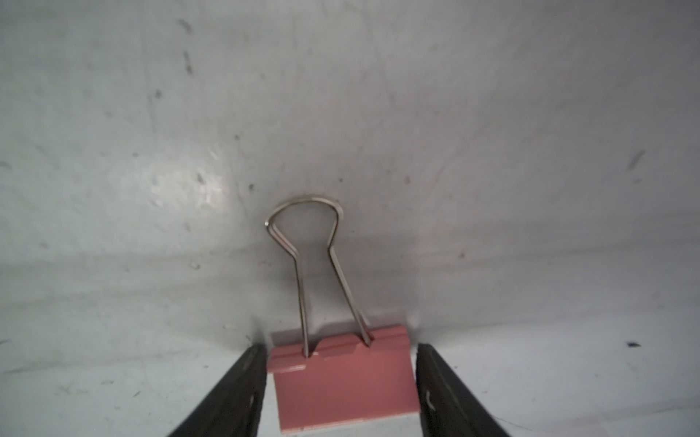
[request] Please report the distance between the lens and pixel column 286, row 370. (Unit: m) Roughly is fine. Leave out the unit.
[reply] 0.08
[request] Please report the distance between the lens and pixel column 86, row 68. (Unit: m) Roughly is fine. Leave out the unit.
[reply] 0.05
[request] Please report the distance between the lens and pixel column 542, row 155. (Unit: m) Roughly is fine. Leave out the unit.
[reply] 0.06
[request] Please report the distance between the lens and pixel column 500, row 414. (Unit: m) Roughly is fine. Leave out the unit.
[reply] 0.13
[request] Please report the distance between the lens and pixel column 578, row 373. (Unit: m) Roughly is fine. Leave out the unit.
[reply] 0.11
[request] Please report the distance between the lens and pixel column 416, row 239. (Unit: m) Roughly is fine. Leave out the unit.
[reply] 0.07
